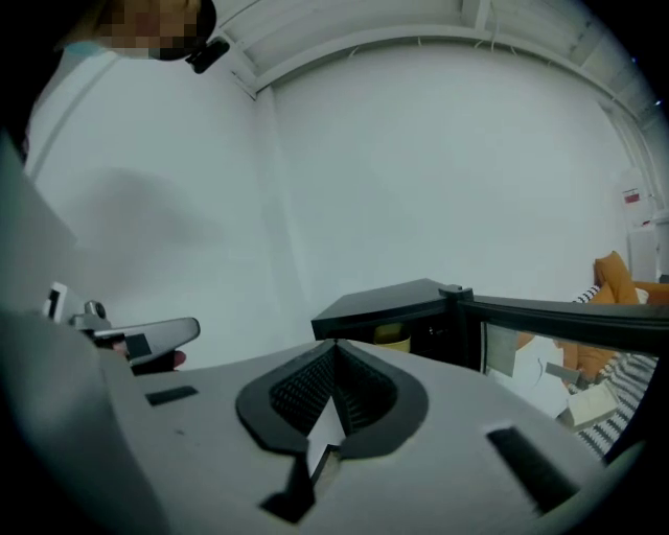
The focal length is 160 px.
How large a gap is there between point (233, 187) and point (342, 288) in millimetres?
707

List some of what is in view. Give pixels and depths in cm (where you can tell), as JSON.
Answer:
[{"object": "open door", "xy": [564, 315]}, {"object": "yellowish container", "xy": [392, 338]}, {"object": "fridge", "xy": [397, 308], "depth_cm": 33.3}]

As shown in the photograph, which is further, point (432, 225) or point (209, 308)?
point (432, 225)

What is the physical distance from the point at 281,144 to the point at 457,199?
39.45 inches

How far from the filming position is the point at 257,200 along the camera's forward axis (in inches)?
30.49

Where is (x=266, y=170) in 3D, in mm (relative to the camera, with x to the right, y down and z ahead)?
(-406, -549, 790)

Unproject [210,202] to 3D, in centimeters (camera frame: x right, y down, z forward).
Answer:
(-49.8, -25.1, 50.4)

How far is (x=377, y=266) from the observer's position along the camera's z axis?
67.7 centimetres

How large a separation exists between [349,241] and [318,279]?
23.5 cm

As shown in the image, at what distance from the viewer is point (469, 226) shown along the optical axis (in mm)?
548

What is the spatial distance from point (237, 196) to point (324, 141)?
0.537 m

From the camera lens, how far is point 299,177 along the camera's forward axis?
2.535 ft

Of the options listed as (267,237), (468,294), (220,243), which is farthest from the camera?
(267,237)

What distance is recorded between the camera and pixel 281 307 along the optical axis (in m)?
0.752

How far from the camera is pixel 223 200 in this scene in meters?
0.563

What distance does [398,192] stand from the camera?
63.4cm

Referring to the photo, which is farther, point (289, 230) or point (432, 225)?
point (289, 230)

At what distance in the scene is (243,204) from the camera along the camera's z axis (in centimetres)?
67.1
